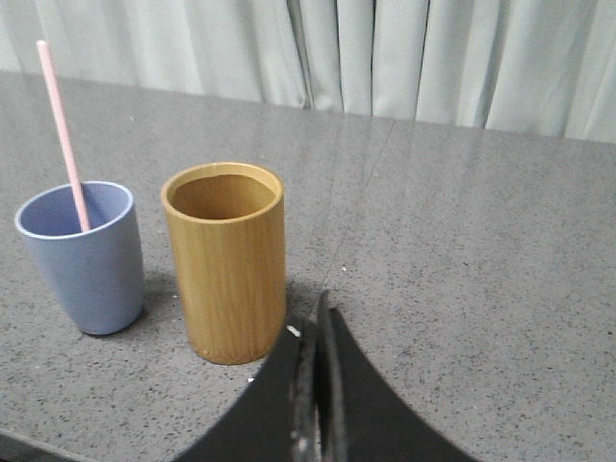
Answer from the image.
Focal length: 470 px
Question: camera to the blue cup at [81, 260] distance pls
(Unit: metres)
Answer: About 0.328 metres.

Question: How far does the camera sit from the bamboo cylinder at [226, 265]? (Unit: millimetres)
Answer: About 307 millimetres.

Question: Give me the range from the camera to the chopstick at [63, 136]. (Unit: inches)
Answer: About 14.4 inches.

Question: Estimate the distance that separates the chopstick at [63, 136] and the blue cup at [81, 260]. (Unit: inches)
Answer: About 4.1 inches.

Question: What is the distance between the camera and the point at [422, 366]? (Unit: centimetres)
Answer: About 35.9 centimetres.

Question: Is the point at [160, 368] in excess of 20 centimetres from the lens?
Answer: Yes.

